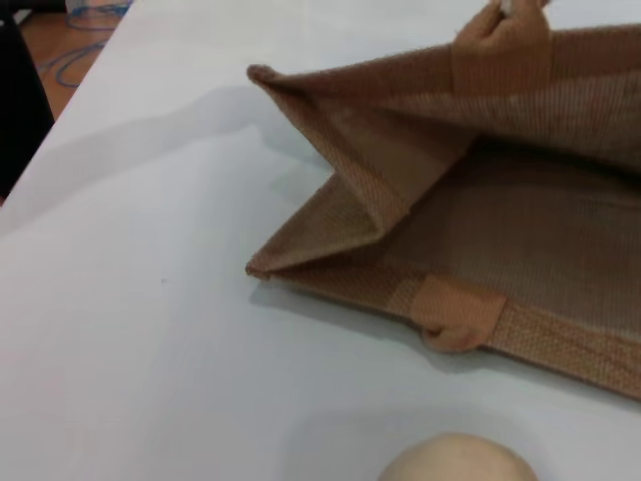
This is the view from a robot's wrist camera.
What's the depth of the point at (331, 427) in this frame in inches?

9.5 inches

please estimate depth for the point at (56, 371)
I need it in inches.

10.5 inches

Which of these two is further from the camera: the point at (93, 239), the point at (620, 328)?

The point at (93, 239)

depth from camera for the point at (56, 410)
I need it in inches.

9.9 inches

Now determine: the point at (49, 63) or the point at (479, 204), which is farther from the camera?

The point at (49, 63)

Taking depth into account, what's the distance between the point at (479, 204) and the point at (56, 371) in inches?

8.9 inches

